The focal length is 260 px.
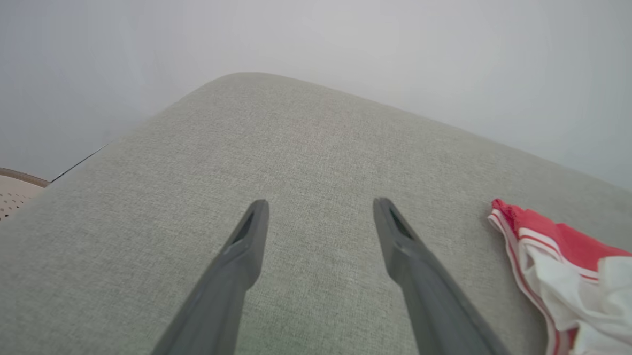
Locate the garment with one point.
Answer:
(564, 238)

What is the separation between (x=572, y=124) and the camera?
0.486 m

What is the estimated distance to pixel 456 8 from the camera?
16.36 inches

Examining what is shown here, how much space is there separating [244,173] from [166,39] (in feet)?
1.719

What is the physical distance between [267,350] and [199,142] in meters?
0.196

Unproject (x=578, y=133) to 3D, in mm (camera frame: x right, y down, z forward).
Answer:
(527, -88, 495)

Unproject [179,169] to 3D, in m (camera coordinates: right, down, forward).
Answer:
(-0.119, -0.007, 0.230)

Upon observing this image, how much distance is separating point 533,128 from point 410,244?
1.996 ft

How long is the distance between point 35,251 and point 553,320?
33.1 centimetres

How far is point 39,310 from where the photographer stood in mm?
141

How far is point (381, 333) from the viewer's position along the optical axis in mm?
156

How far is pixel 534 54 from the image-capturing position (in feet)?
1.409

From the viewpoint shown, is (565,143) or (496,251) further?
(565,143)

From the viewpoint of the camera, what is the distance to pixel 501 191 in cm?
26.6

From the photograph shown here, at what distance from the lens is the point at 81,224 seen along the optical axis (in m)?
0.182

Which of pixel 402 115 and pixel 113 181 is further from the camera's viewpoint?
pixel 402 115

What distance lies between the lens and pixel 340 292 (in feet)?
0.547

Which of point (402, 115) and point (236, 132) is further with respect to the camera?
point (402, 115)
